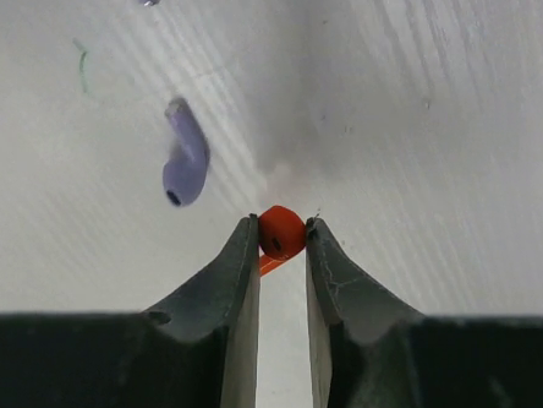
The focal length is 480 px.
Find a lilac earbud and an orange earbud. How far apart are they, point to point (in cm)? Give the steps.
Lilac earbud: at (186, 168), depth ≈ 15.3 cm
Orange earbud: at (281, 229), depth ≈ 13.7 cm
Offset across the image ≈ 3.5 cm
Depth offset = 15.3 - 13.7 = 1.6 cm
Straight-line distance = √(offset across the image² + depth offset²) = √(3.5² + 1.6²) = 3.8 cm
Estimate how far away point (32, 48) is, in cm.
14.0
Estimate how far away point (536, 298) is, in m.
0.197
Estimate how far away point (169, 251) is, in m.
0.184
